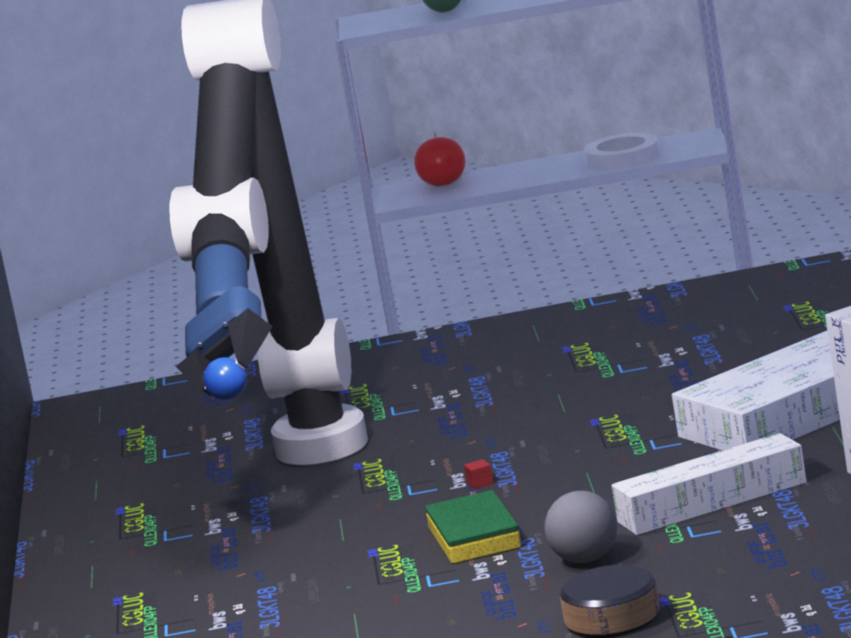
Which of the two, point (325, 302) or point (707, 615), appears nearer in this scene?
point (707, 615)

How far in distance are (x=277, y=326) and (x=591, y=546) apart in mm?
522

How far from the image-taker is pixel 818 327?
3.631 m

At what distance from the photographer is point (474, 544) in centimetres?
316.2

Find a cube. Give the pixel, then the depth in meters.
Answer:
(479,474), 3.339 meters

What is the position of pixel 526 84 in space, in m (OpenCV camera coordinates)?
(0.218, -0.505, 7.282)

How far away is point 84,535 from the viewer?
3.406 m

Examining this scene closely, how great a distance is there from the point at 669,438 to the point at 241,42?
1.910ft

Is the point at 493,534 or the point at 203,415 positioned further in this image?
the point at 203,415

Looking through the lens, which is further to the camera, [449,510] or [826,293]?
[826,293]

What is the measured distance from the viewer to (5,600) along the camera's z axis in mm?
3219

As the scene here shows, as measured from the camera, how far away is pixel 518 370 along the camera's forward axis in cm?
366.4

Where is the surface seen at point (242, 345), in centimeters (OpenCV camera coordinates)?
(-17.1, 2.5, 316.0)

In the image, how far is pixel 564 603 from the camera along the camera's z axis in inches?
116.47

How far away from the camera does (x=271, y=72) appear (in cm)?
732.7

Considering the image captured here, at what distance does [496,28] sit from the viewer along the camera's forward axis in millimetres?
7288

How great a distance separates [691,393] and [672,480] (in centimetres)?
21.5

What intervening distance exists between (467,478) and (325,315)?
3257mm

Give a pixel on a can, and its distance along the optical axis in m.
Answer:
[609,601], 2.931 m
